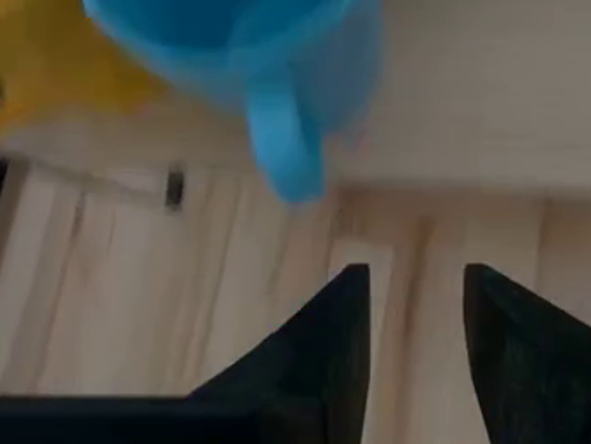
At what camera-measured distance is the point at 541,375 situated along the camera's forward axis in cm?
6.7

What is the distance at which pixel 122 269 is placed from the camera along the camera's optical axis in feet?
1.358

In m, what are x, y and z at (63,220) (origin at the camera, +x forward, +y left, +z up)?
(0.430, 0.164, 0.002)

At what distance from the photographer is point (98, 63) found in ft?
0.702

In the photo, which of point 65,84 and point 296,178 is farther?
point 65,84

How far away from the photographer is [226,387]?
0.064 meters

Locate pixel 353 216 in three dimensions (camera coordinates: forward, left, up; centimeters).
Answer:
(37.9, -4.0, 0.4)

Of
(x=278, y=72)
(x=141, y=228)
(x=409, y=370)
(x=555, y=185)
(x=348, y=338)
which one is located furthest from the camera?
(x=141, y=228)

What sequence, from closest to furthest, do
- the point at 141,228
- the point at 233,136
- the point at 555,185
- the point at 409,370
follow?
1. the point at 555,185
2. the point at 233,136
3. the point at 409,370
4. the point at 141,228

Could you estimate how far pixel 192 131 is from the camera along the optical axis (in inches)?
10.09

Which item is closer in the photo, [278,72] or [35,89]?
[278,72]

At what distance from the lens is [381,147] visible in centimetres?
23.5

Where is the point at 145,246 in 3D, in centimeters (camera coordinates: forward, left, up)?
(41.2, 10.3, -1.6)

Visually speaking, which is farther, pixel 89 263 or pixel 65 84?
pixel 89 263

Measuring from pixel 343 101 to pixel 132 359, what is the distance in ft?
0.900

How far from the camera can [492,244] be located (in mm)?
355

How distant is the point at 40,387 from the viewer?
0.410 m

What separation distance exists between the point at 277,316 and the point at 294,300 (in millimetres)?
16

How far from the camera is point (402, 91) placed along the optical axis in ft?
0.774

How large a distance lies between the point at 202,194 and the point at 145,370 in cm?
12.4

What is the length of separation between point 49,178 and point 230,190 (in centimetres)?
13.8

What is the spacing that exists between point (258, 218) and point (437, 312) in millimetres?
137

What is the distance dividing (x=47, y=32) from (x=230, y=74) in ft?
0.251
